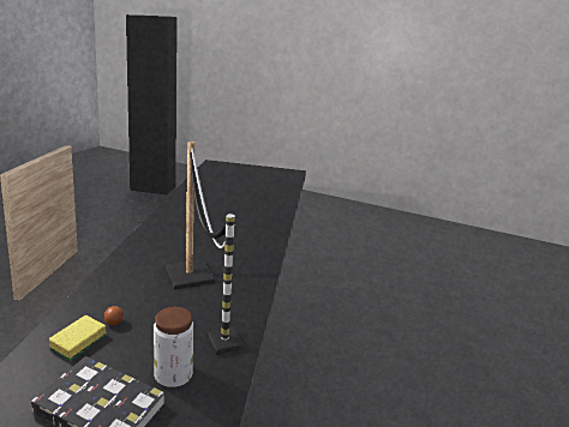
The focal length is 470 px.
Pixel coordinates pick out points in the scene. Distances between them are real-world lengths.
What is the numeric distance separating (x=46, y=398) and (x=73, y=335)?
169mm

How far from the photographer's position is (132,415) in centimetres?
82.9

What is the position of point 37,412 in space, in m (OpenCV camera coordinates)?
(-0.441, 0.351, 0.829)

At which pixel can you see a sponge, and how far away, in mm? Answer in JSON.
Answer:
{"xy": [77, 337], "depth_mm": 982}

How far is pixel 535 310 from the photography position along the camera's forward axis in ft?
8.21

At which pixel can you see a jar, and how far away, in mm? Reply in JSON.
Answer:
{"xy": [173, 347], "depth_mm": 888}

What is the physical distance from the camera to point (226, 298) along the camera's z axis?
101.0 cm

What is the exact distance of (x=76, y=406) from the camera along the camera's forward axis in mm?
831

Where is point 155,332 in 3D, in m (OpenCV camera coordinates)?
(-0.248, 0.224, 0.893)

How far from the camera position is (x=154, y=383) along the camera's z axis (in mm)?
935

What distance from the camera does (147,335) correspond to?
1058mm

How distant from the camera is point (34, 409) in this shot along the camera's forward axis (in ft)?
2.73

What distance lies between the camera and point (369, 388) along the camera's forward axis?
6.172 feet

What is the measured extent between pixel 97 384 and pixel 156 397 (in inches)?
4.61
